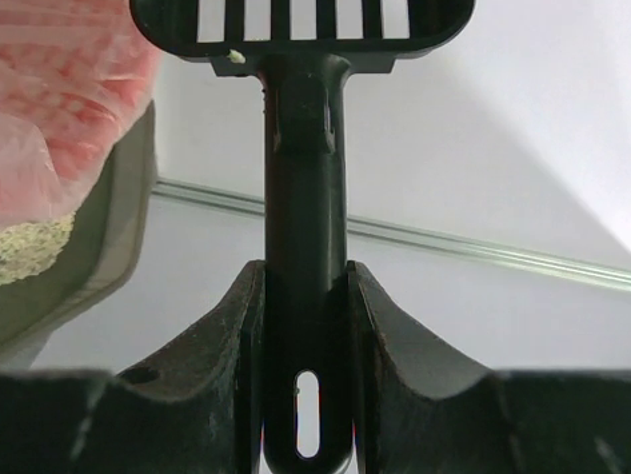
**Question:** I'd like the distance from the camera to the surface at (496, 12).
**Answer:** 683 mm

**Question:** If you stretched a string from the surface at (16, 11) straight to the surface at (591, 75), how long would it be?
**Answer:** 734 mm

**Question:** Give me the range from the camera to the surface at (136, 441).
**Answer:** 47 mm

